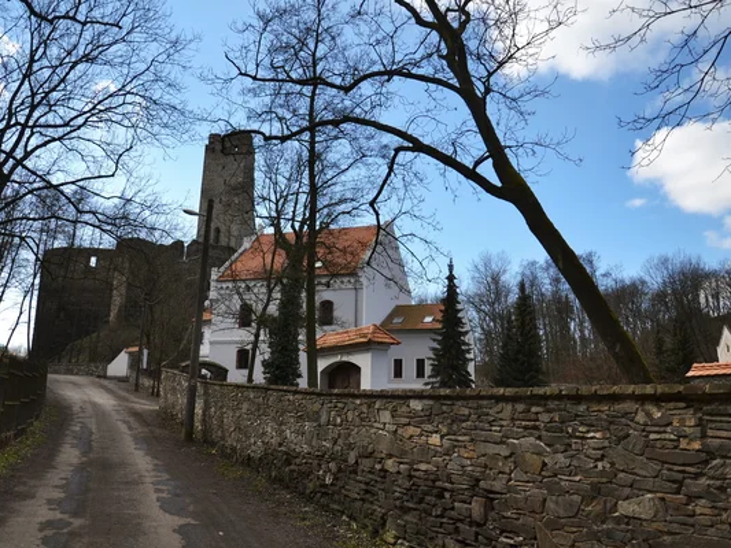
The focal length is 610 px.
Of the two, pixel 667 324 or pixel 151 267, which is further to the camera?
pixel 667 324

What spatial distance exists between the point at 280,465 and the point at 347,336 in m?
15.1

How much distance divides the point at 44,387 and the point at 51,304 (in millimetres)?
17996

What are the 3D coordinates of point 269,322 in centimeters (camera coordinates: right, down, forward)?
(-386, 195, 2427)

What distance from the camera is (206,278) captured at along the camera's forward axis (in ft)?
63.8

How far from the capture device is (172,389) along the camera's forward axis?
2398cm

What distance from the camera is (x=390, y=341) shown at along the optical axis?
80.2 ft

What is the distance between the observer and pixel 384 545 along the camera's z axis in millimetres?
7794

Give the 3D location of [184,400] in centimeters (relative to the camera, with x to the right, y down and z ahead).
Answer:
(-639, 448, 2128)

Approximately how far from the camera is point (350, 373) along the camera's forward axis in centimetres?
2538

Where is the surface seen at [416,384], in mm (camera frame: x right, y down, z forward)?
(3192, 6971, 38440)

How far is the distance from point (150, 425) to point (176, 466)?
354 inches

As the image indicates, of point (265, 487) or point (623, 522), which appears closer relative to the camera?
point (623, 522)

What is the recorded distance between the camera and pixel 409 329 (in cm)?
3943

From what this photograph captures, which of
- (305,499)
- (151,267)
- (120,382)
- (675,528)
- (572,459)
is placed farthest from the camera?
(120,382)

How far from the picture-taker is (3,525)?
24.5 ft

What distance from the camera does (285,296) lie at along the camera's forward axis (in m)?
26.0

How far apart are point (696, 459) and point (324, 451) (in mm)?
6311

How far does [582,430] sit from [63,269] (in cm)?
1278

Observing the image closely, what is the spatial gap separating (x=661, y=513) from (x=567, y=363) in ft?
148

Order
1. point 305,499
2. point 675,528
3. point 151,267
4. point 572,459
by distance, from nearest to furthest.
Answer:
point 675,528, point 572,459, point 305,499, point 151,267

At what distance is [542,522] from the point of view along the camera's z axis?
18.8 feet

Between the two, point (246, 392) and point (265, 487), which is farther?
point (246, 392)
